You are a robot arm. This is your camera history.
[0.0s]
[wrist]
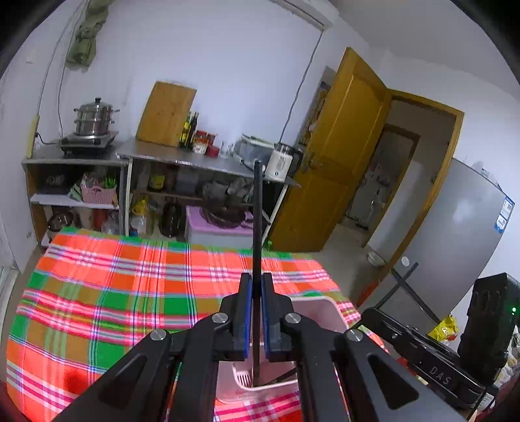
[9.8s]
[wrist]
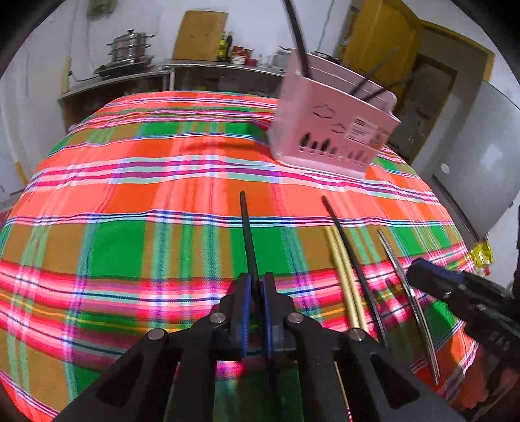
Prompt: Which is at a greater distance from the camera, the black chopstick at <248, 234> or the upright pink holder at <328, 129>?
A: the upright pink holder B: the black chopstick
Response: A

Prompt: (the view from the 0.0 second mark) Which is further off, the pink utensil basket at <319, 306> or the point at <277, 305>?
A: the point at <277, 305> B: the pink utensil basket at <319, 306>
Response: B

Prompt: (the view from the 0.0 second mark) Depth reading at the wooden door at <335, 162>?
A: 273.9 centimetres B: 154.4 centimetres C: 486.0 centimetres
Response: B

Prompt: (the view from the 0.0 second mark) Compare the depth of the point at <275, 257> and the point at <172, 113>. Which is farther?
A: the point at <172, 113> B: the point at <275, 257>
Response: A

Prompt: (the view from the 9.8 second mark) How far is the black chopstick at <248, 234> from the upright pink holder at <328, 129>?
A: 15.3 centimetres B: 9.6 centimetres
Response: A

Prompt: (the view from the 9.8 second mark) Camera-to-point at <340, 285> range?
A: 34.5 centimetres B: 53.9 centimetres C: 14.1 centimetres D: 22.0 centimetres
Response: C

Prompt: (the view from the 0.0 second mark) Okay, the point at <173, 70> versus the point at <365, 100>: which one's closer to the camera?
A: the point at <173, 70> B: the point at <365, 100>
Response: A

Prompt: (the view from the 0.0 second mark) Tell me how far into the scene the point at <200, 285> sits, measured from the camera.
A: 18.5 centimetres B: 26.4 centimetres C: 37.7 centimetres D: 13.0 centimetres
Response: C

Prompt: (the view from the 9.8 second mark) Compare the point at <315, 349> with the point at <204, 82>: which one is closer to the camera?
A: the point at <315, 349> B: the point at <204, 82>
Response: A

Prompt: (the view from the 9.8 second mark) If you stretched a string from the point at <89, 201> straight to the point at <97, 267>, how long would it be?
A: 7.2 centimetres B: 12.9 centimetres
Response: A

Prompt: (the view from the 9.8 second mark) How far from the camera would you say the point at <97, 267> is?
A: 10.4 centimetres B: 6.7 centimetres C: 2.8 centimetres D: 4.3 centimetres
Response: A

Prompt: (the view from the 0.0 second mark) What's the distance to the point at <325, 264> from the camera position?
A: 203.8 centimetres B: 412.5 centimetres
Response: A

